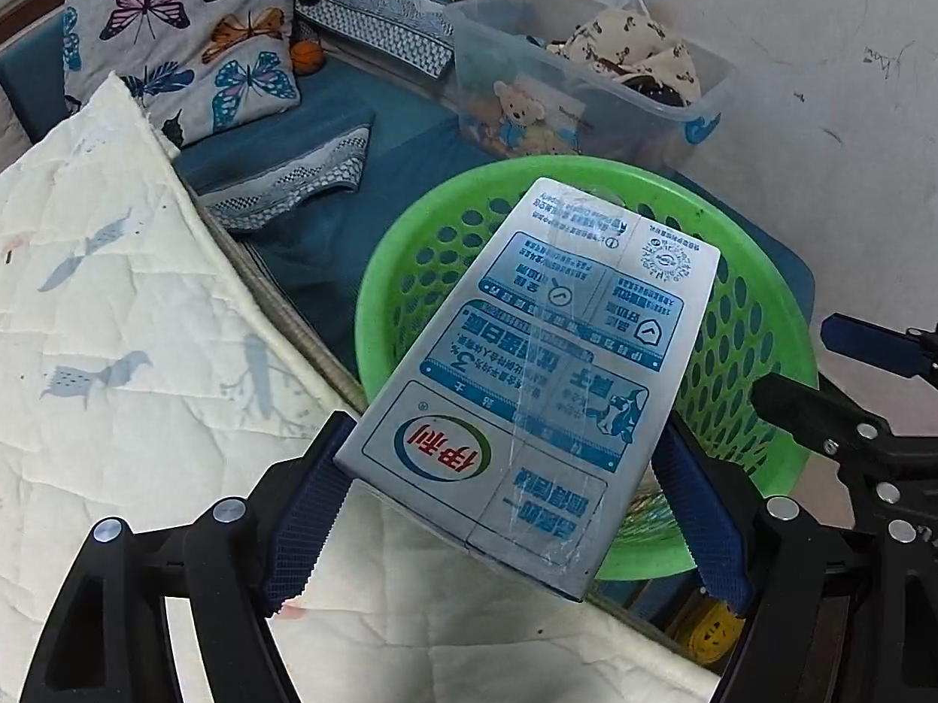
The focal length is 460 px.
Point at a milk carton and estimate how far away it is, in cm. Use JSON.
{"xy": [517, 424], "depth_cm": 10.1}
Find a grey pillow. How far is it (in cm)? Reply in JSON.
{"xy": [195, 44], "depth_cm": 73.8}
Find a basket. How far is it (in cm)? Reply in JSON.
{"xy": [751, 332], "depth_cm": 29.0}
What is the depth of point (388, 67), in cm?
92.7
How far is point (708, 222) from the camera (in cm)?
30.8
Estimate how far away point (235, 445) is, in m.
0.178
